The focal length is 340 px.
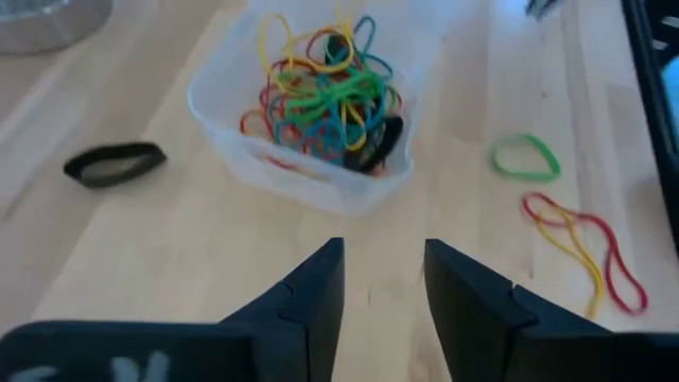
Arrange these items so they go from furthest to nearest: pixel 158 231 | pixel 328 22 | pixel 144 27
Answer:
pixel 328 22 → pixel 144 27 → pixel 158 231

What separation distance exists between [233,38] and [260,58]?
0.034 m

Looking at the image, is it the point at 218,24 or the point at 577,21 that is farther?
the point at 577,21

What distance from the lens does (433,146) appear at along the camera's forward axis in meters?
0.309

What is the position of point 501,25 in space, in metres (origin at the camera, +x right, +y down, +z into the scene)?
(0.187, -0.200, 0.402)

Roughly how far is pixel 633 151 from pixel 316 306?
1.392ft

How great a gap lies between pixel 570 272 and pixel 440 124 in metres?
0.166

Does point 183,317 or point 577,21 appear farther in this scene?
point 577,21

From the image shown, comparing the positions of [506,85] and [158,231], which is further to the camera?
[506,85]

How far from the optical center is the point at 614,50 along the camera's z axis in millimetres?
420

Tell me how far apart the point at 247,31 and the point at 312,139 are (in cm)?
15.0

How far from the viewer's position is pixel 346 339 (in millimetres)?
228

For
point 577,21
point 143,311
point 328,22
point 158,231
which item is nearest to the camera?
point 143,311

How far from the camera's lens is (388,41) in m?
0.358

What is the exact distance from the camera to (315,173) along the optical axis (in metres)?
0.249

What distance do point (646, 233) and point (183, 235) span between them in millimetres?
395

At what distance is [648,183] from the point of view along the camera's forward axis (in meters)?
0.336

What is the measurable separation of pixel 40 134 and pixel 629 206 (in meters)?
0.502

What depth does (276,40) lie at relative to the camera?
33.2cm

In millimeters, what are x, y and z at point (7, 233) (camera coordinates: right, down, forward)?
(-218, 25, 222)

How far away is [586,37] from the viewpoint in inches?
16.60

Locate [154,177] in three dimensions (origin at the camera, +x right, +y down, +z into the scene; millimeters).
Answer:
(-140, -13, 254)

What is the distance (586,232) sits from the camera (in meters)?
0.298
